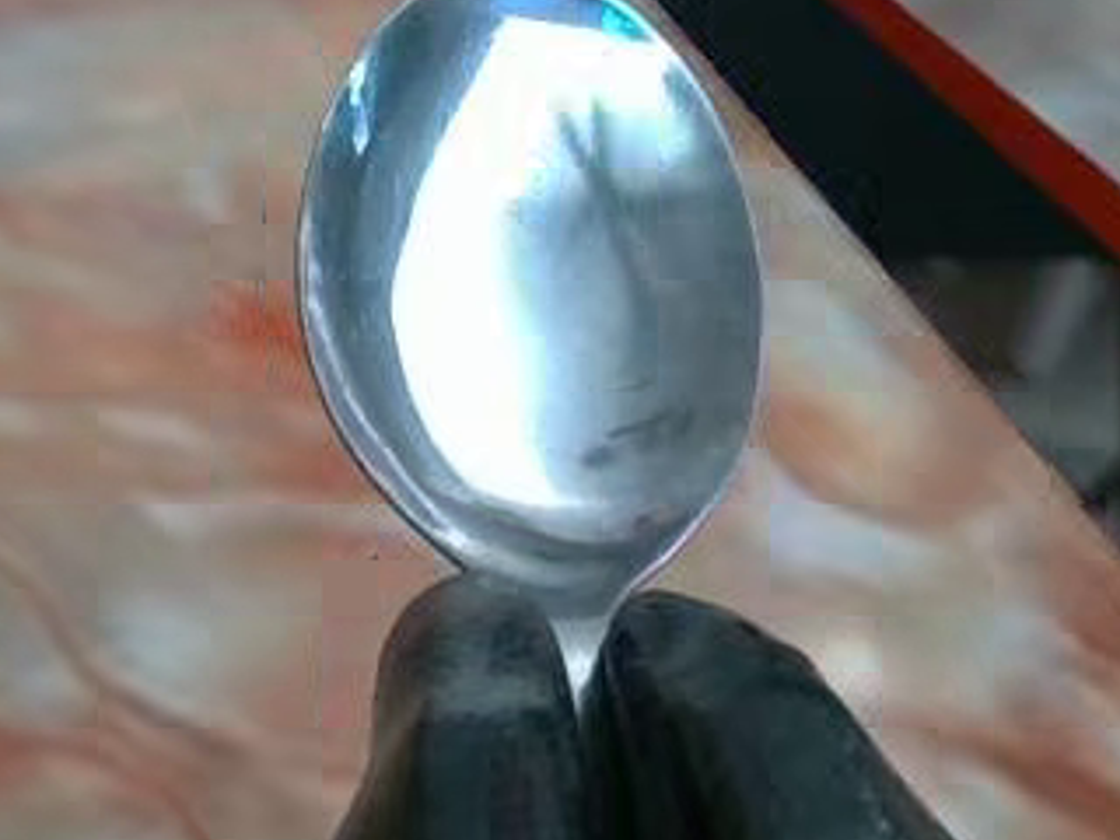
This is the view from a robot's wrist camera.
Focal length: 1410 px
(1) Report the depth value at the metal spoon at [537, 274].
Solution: About 11.8 centimetres.
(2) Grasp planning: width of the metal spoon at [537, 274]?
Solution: Roughly 4.5 centimetres.
